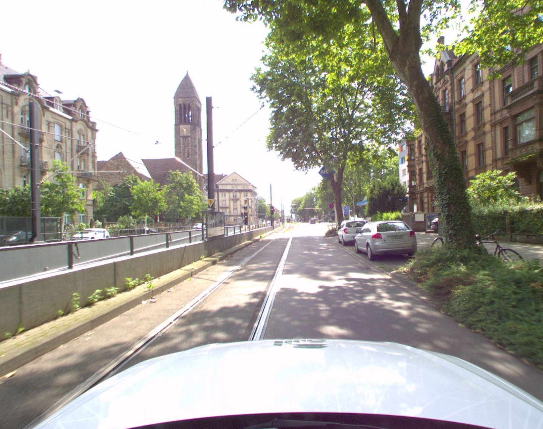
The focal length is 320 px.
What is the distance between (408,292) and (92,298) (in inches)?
233

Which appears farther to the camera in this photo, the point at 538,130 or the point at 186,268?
the point at 538,130

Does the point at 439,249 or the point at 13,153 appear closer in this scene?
the point at 439,249

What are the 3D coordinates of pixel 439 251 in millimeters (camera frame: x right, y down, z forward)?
(3839, 836, 7004)

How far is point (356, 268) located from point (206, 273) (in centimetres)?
456

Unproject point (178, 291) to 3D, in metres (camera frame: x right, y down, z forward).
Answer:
(-2.02, 1.69, 7.27)

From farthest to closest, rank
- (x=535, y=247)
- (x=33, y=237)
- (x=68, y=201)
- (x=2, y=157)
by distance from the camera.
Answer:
(x=2, y=157), (x=68, y=201), (x=33, y=237), (x=535, y=247)

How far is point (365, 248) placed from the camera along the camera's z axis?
12134 mm

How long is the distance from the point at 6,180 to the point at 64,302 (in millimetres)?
40029

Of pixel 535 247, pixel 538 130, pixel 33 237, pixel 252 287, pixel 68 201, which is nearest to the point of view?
pixel 252 287

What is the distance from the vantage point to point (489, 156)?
24927mm

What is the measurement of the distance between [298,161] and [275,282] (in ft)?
84.3

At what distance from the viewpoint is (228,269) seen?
1042cm

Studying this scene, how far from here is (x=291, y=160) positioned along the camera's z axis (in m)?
36.7

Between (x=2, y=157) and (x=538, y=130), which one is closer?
(x=538, y=130)

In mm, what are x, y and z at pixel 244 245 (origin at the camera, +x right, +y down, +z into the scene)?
(-1502, 1800, 19256)

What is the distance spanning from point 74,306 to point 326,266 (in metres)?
7.08

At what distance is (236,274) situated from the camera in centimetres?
944

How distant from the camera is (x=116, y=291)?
21.2 feet

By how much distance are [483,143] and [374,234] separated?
21760 millimetres

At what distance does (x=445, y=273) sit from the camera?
5733 millimetres

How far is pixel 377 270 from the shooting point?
9406 mm

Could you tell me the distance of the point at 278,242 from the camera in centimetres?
2310
